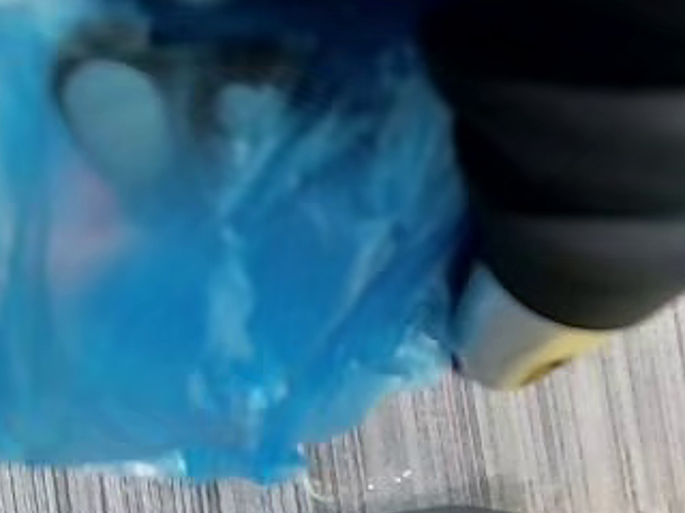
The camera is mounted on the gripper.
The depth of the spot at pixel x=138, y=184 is 8 centimetres.
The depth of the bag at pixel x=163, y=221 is 8 centimetres.
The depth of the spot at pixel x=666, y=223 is 6 centimetres.
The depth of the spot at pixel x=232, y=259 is 8 centimetres.
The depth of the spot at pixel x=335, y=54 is 8 centimetres.
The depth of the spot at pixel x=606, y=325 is 8 centimetres.
